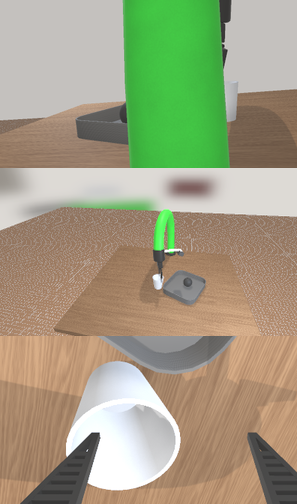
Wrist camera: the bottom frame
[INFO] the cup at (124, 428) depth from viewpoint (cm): 24.6
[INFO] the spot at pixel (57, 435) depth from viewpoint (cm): 26.9
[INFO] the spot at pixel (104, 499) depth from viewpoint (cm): 31.9
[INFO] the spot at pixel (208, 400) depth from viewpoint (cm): 27.3
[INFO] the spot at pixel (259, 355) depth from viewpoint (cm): 25.6
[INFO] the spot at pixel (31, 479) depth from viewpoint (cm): 29.0
